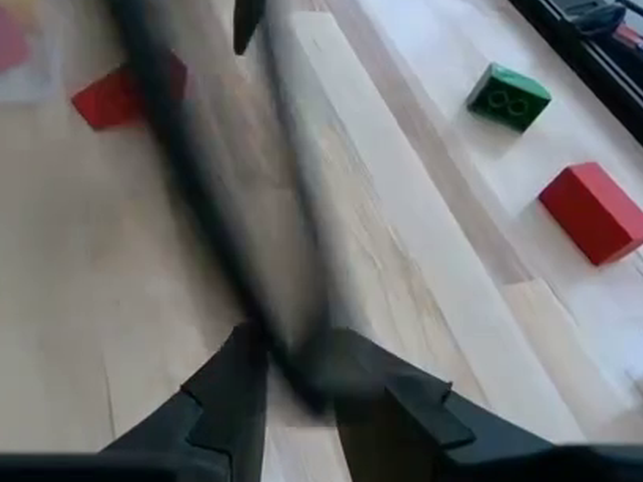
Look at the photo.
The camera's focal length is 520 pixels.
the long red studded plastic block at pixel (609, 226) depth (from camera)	12.3 in
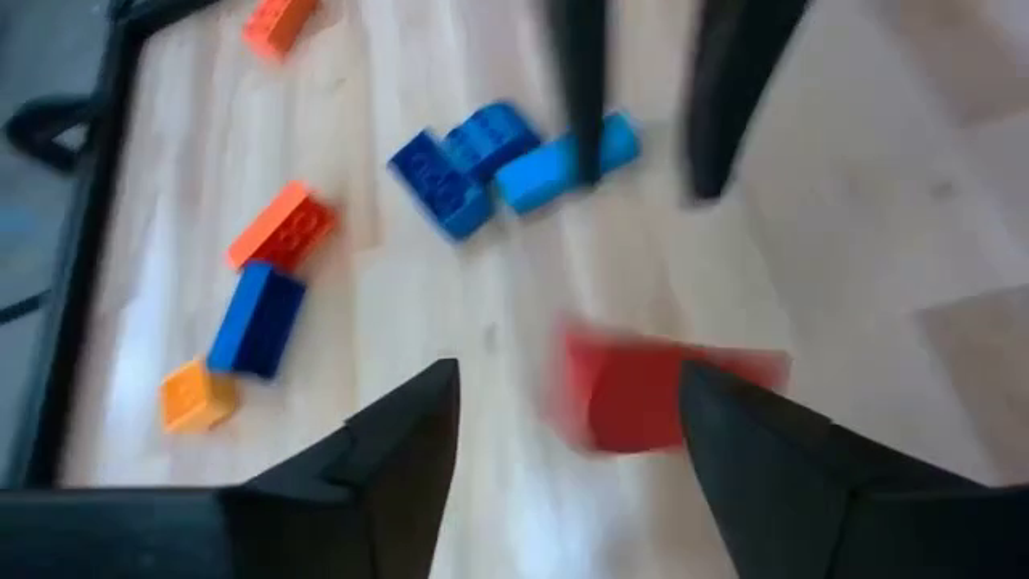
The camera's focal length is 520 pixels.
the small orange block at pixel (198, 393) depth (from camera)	11.6 in
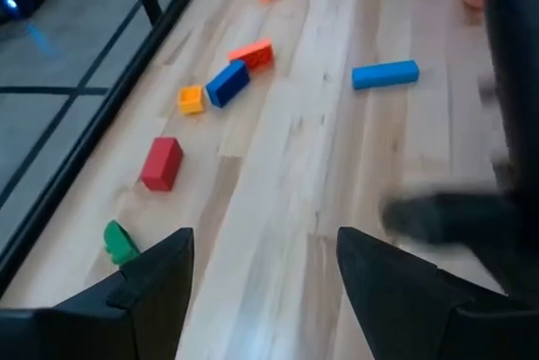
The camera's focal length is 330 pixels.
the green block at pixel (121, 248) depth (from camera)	13.1 in
